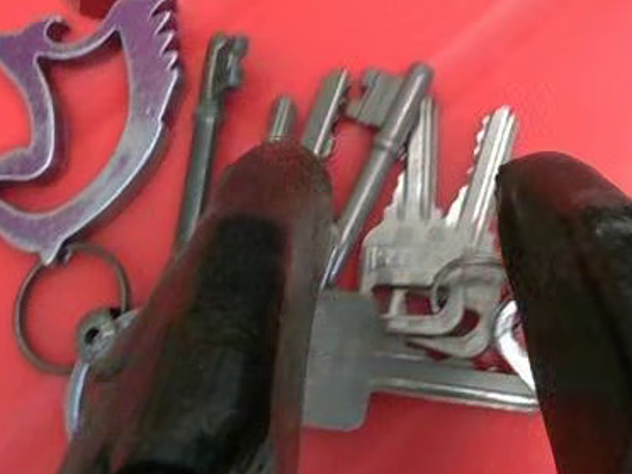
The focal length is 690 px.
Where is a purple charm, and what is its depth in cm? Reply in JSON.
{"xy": [141, 19], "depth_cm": 13.8}
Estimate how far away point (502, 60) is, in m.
0.137
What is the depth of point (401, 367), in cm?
11.3
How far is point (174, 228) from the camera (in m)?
0.123
